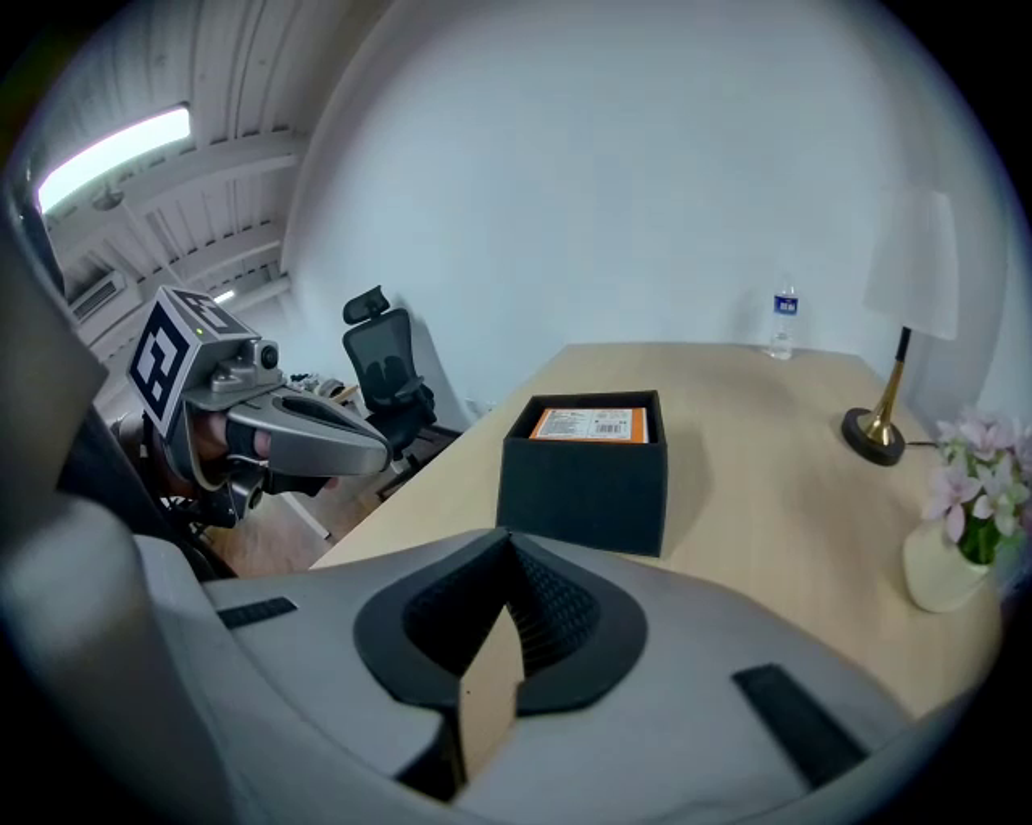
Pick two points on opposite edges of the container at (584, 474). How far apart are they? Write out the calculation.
Actual size ≈ 19.5 cm
Edges: (501, 458), (667, 475)
Size in pixels = √((667 - 501)² + (475 - 458)²) = 167 px
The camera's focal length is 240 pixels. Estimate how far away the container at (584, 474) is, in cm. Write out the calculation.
Distance = focal length × actual size / size in pixels = 240 × 19.5 / 167 = 28.0 cm
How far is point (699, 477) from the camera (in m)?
0.28
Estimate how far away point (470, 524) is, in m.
0.32
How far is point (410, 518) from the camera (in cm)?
35.8
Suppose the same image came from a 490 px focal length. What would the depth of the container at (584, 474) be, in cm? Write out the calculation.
Distance = focal length × actual size / size in pixels = 490 × 19.5 / 167 = 57.2 cm
